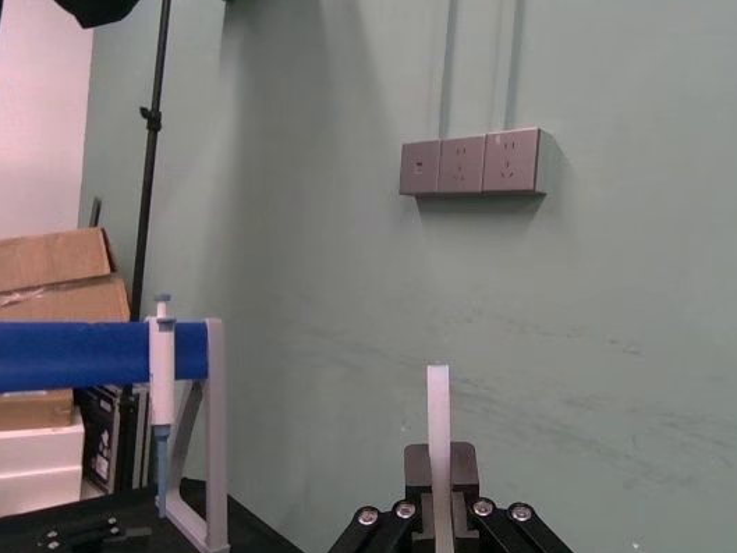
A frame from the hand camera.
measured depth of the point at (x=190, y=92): 163.4 centimetres
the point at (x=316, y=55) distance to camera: 116.5 centimetres
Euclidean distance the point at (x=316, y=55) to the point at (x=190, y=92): 62.9 centimetres
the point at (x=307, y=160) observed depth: 117.7 centimetres
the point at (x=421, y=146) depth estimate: 88.0 centimetres
